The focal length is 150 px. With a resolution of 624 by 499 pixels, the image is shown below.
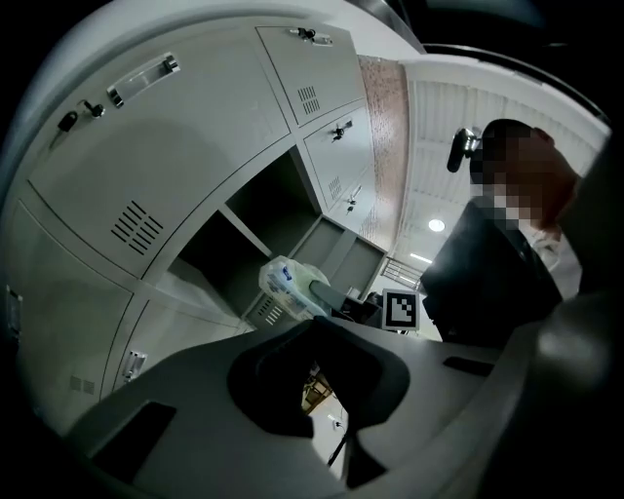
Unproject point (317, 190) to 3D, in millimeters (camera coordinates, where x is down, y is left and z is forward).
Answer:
(-182, -15, 446)

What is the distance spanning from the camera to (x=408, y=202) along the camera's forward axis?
4.23 metres

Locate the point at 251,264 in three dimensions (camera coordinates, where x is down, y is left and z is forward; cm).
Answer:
(5.8, 21.8, 49.5)

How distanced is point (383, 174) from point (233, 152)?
7.937 feet

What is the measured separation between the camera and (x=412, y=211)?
435.3 centimetres

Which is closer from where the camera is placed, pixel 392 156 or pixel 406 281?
pixel 392 156

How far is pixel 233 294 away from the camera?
450mm

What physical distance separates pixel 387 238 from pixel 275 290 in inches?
177.07

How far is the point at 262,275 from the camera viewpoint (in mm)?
250

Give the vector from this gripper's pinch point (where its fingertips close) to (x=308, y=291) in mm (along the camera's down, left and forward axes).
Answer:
(31, 16, 166)

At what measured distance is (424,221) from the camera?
4.33m

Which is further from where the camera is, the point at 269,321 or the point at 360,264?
the point at 360,264

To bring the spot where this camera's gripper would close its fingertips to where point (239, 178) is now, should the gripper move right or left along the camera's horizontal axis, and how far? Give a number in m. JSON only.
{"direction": "left", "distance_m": 0.152}

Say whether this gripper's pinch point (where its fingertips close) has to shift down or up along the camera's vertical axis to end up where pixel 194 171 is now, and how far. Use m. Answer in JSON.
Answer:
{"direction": "up", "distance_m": 0.182}

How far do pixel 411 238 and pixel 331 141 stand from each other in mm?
6149

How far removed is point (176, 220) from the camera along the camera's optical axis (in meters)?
0.19

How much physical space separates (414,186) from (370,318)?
496.9 cm

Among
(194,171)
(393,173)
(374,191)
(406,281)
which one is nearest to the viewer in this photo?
(194,171)

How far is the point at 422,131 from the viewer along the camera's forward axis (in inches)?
94.40

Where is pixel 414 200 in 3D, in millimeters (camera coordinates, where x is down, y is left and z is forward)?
(-1526, -3242, 4010)

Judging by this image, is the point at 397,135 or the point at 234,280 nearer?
the point at 234,280

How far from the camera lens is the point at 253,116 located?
217mm

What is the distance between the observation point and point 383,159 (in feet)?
6.02

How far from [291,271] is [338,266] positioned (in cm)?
21.3

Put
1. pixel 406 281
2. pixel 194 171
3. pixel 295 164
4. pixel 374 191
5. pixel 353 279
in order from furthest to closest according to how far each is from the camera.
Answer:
pixel 406 281 → pixel 374 191 → pixel 353 279 → pixel 295 164 → pixel 194 171

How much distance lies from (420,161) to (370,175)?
3.92 meters

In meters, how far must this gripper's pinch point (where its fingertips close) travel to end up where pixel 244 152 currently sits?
0.31
